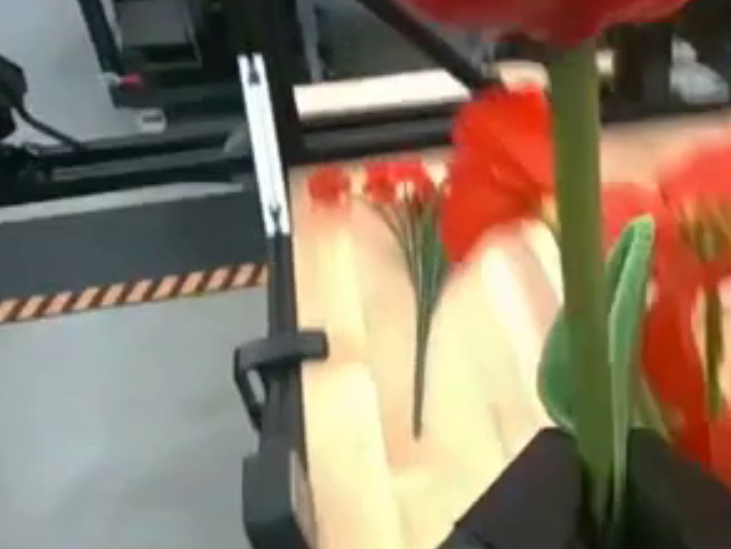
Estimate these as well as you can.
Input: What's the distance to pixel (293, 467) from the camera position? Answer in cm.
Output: 41.9
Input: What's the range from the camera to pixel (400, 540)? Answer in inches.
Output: 16.8
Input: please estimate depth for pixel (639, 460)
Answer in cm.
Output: 8.8
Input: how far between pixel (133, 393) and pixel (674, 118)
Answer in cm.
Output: 143.6
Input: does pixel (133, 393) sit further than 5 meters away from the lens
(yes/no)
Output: No.
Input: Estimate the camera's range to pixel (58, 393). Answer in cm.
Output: 193.4
